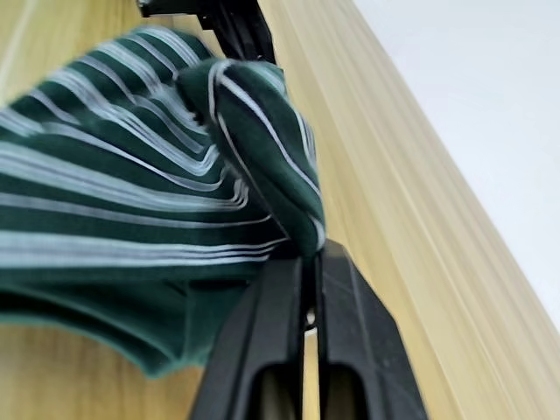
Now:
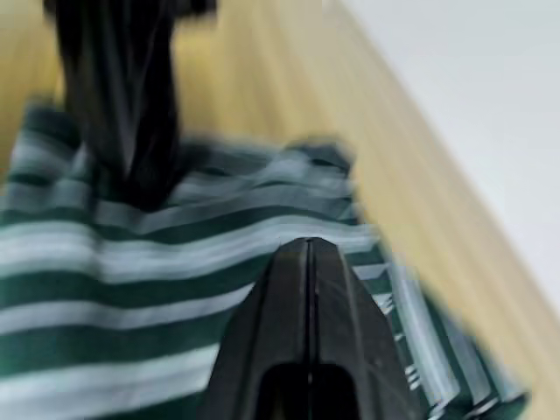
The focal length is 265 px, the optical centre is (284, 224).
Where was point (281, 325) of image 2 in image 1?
on the gripper
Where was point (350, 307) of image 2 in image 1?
on the gripper
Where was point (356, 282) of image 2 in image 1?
on the gripper
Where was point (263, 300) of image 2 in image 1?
on the gripper
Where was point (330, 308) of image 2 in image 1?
on the gripper
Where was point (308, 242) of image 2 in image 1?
on the gripper
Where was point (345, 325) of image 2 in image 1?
on the gripper
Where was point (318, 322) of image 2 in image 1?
on the gripper
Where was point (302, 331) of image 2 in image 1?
on the gripper
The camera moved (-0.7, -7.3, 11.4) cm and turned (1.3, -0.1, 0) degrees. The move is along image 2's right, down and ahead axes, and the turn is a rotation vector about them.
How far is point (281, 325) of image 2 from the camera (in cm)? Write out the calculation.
In image 1: it moves with the camera, so can't triangulate
Depth by eye ≈ 5.8 cm
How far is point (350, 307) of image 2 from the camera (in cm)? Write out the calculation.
In image 1: it moves with the camera, so can't triangulate
Depth by eye ≈ 6.2 cm
